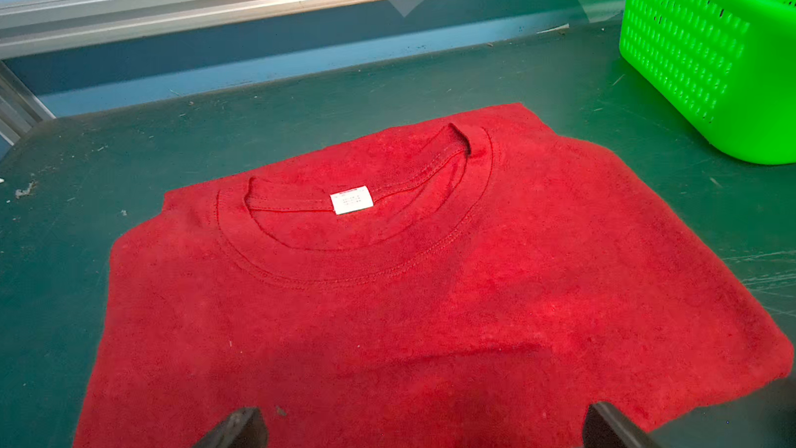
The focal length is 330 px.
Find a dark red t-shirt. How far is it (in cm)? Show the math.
Position in the image: (423, 329)
Endpoints: (82, 410), (693, 234)
Apparent size = √((693 - 82)² + (410 - 234)²) = 636 px
True size ≈ 32.4 cm
Depth = focal length × true size / apparent size = 330 × 32.4 / 636 = 16.8 cm
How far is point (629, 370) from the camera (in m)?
0.149
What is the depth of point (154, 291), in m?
0.192
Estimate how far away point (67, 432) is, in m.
0.152
